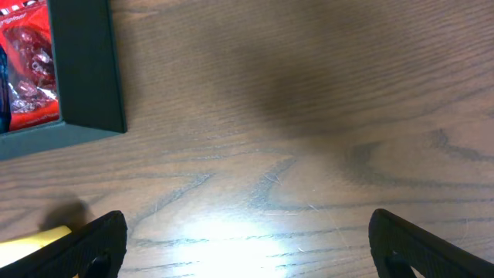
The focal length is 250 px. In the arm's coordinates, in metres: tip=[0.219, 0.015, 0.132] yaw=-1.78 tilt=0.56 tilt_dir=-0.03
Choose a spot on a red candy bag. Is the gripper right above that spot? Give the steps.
Red candy bag: pixel (25, 20)
Going straight down, the gripper lands at: (262, 193)
Error right in the picture ≈ -0.223 m
Error up in the picture ≈ 0.162 m
Picture right, in the arm's axes = (cos(yaw), sin(yaw)) = (cos(-1.78), sin(-1.78)) = (-0.208, -0.978)
Picture up, in the arm's axes = (-sin(yaw), cos(yaw)) = (0.978, -0.208)
Move = error right × picture right + error up × picture up = -0.223 × (-0.208, -0.978) + 0.162 × (0.978, -0.208) = (0.205, 0.184) m
New position = tip + move = (0.219, 0.015) + (0.205, 0.184) = (0.424, 0.199) m
Length of the move = √(0.205² + 0.184²) = 0.275 m
Lined up (within 0.02 m)? 0.275 ≥ 0.02, so no
